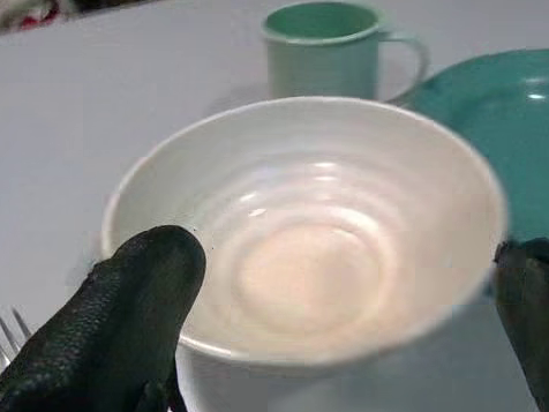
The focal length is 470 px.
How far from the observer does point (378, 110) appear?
24.1 centimetres

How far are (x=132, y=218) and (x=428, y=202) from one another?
0.443ft

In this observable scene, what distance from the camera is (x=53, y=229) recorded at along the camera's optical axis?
304mm

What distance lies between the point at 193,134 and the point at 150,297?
168 mm

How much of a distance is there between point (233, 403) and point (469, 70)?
11.56 inches

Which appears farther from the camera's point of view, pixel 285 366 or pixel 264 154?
pixel 264 154

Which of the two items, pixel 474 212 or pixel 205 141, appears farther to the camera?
pixel 205 141

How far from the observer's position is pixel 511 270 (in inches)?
3.60

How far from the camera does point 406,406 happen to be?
18.8 centimetres

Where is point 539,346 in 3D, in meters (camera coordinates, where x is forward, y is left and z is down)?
(0.082, -0.049, 0.026)

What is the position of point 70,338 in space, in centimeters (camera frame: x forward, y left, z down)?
(6.4, 2.7, 1.8)

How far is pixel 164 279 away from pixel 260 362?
0.074 m

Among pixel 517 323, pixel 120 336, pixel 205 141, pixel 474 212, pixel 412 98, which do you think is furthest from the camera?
pixel 412 98

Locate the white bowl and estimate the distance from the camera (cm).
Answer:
[305,224], 24.8 cm

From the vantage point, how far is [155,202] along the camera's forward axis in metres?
0.221

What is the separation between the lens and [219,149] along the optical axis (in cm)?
24.2

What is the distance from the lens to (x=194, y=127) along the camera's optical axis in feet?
0.768

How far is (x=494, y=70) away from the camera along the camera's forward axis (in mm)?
351
